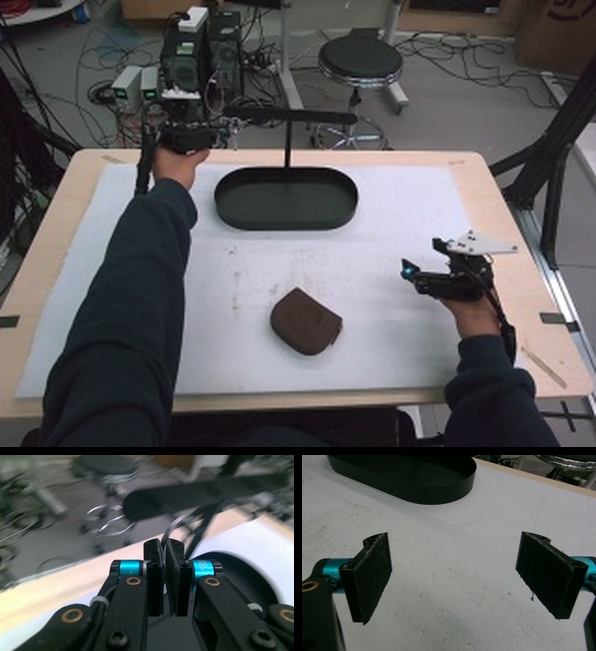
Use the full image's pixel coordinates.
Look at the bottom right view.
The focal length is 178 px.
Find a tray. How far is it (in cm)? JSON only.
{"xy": [430, 488], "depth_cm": 24.6}
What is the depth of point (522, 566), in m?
0.105
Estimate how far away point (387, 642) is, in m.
0.140
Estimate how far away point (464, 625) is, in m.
0.150
